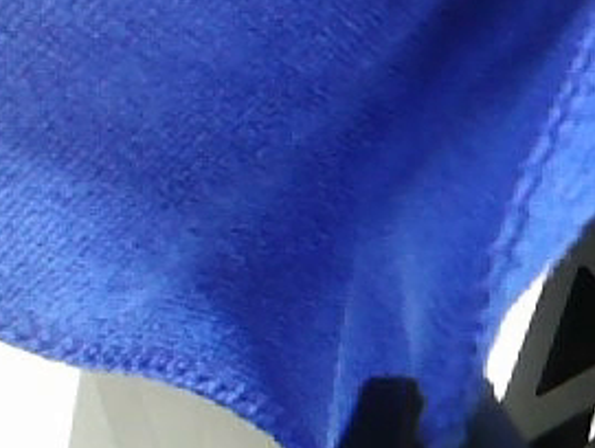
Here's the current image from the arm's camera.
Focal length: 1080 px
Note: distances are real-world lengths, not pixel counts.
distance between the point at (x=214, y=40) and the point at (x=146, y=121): 1.4 centimetres.
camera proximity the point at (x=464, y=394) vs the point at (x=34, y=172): The point at (x=464, y=394).
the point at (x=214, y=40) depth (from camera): 13.7 centimetres.
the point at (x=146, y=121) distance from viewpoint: 14.0 centimetres.
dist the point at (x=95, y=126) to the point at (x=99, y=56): 1.0 centimetres.
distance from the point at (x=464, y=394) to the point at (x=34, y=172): 6.2 centimetres.
